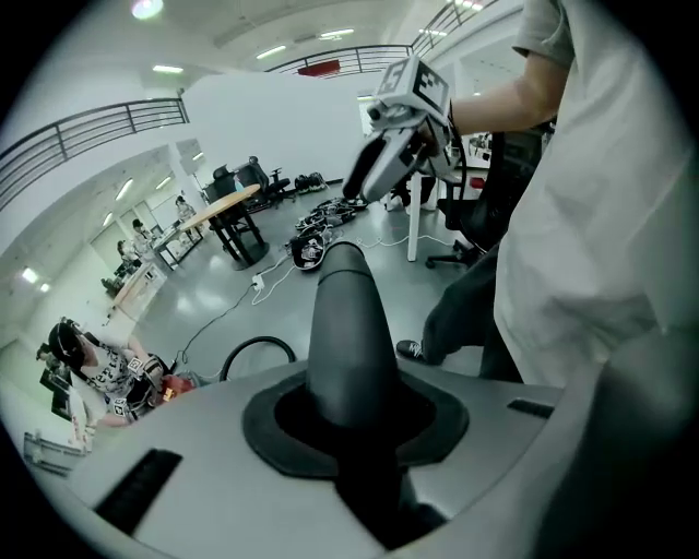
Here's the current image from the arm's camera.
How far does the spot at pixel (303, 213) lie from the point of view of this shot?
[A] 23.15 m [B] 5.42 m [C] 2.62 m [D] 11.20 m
[C]
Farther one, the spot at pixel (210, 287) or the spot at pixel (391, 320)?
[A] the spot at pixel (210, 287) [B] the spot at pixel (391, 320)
[A]
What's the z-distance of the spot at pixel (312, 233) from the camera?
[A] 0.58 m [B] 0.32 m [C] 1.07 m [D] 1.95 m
[D]
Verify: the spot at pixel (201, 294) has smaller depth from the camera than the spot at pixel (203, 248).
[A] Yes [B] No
[A]
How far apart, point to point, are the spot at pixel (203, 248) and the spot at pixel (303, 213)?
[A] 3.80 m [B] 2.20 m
[B]
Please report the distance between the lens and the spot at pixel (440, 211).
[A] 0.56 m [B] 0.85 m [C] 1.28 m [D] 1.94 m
[D]
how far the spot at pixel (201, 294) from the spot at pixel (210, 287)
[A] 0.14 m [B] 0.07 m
[A]
